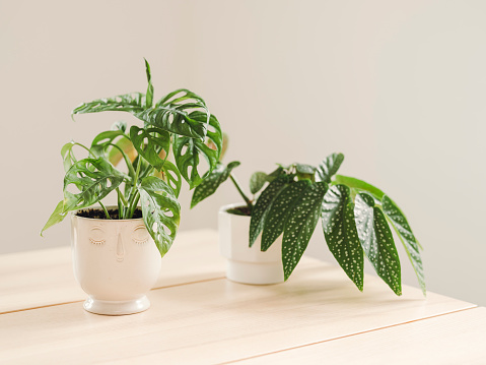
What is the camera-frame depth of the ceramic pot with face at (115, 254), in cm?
93.2
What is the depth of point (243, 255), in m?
1.137
